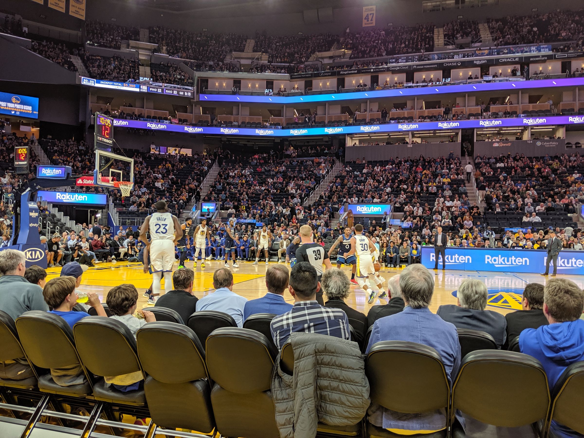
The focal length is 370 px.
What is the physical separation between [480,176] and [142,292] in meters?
24.7

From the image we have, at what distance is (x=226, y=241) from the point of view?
59.7ft

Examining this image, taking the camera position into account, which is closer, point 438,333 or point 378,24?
point 438,333

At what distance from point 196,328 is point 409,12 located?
4446 centimetres

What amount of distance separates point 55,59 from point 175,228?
32136mm

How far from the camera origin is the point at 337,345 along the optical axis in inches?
84.1

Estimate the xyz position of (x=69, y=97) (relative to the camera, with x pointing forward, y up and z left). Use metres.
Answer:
(33.09, 10.71, 19.61)

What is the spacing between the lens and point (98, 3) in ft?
123

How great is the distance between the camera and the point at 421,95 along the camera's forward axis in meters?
32.3

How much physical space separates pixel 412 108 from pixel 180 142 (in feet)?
73.2

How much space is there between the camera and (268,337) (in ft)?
9.21

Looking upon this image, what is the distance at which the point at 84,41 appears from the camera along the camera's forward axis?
3538 centimetres

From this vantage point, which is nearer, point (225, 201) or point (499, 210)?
point (499, 210)

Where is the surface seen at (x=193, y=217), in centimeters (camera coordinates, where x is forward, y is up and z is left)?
(2727, 13, 720)

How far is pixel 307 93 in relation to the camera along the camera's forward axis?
34.9m

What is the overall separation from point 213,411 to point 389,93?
108 feet

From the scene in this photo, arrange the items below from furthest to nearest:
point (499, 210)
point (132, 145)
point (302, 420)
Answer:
point (132, 145) > point (499, 210) > point (302, 420)

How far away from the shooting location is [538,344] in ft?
7.65

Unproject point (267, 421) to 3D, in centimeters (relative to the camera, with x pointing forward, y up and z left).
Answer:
(247, -133, 16)

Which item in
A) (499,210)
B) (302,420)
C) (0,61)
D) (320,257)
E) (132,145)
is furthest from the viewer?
(132,145)

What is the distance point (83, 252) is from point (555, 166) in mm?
28520

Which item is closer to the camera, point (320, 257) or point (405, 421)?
point (405, 421)

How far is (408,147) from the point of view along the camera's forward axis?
31312 millimetres
